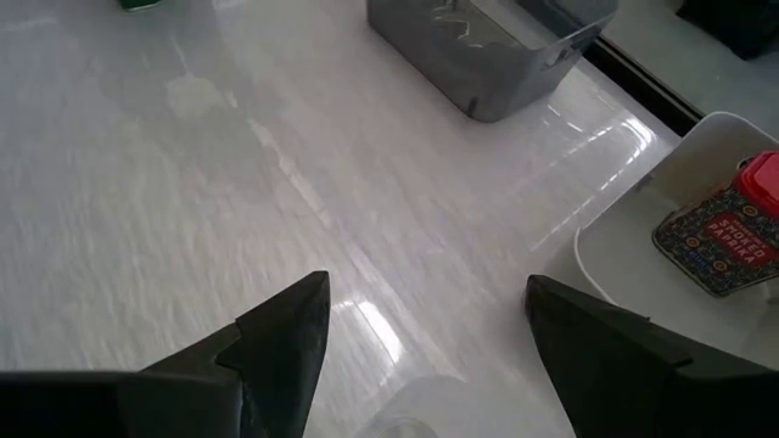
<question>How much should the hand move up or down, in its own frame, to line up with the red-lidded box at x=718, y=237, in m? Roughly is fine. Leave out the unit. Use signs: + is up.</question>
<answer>-0.05</answer>
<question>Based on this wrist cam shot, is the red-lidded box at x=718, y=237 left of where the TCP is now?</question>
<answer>nope</answer>
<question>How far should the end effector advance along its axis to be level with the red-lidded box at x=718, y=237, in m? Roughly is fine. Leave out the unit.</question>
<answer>0.15</answer>
